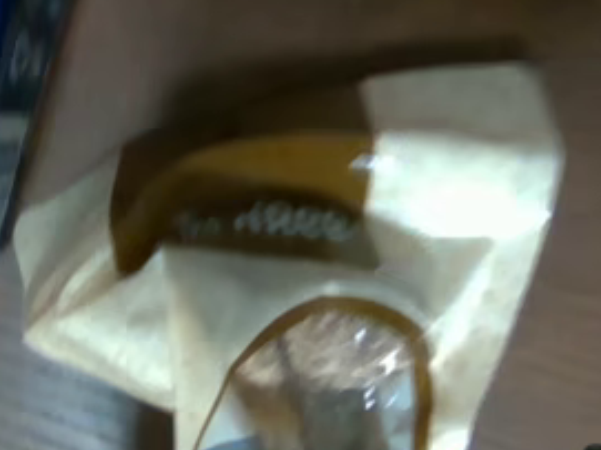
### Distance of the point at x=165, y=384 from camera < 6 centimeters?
no

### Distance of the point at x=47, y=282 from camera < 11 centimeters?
no

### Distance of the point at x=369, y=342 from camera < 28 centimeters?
yes

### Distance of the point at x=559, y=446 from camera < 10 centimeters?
no

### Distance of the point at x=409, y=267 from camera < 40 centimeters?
yes

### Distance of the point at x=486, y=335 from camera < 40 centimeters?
yes

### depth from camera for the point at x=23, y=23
about 17 centimeters

